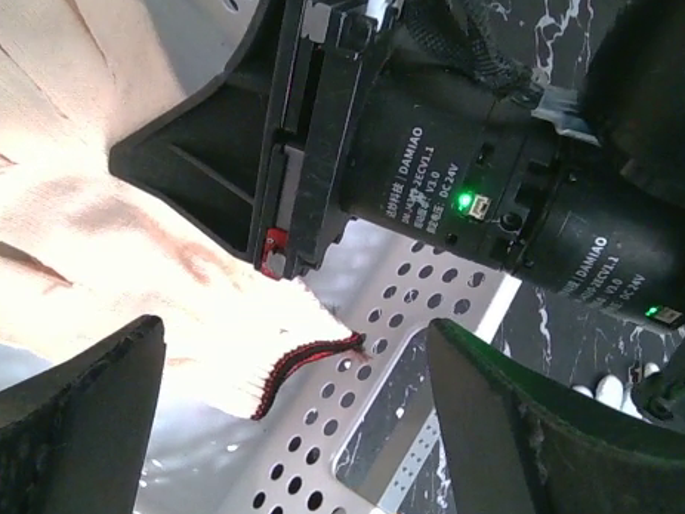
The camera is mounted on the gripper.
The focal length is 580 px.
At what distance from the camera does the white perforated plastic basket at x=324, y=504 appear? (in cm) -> The white perforated plastic basket at x=324, y=504 sits 24cm from the camera.
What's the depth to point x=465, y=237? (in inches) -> Measured from the camera, point x=465, y=237 is 7in away.
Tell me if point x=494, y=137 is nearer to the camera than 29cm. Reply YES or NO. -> YES
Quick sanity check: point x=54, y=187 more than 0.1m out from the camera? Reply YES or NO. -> YES
